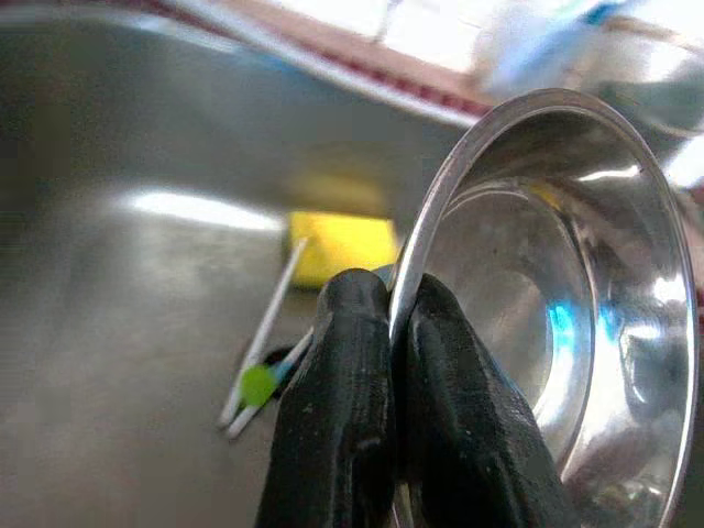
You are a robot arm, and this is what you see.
Identify the one closer to the camera: the surface at (480, 190) or the surface at (75, 419).
the surface at (480, 190)
Answer this for the image: the surface at (341, 262) closer to the camera than the surface at (117, 361)?
no
Depth comparison between the surface at (525, 59) and the surface at (679, 220): which is farther?
the surface at (525, 59)
Tell me the distance between the surface at (480, 190) and the surface at (652, 450).
11.8 cm
